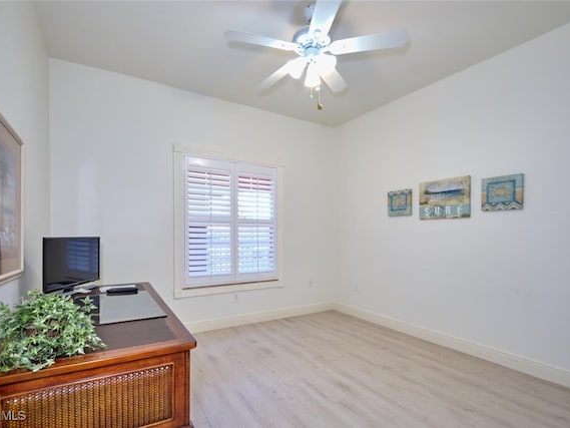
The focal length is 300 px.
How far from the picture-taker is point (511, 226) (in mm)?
2662

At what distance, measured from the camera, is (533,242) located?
2.53 meters

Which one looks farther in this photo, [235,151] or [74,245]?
[235,151]

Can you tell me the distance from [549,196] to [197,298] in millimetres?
3498

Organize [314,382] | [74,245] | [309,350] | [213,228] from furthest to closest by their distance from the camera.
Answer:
[213,228]
[309,350]
[314,382]
[74,245]

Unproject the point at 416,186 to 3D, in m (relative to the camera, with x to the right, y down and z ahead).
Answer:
(1.51, -0.31, 3.47)

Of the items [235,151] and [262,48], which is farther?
[235,151]

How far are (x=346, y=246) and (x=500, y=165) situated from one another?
2151 mm

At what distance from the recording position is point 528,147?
2586 mm

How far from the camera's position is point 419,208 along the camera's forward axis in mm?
3431

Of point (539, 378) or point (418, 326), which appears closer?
point (539, 378)

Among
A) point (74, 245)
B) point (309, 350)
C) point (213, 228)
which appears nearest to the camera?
point (74, 245)

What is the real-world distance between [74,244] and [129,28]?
1.75 meters

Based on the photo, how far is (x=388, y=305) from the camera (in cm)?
373

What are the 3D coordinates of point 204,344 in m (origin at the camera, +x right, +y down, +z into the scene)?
(-0.84, 1.36, 3.08)

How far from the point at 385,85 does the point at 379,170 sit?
1.06m

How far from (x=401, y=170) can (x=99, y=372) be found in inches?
138

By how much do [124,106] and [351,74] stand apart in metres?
2.40

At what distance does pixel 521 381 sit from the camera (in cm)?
240

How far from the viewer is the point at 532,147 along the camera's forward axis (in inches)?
101

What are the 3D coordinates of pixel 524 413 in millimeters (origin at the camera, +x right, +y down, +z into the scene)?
(1561, 1303, 1981)

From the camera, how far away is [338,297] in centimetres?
448

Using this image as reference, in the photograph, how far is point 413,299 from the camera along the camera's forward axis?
136 inches
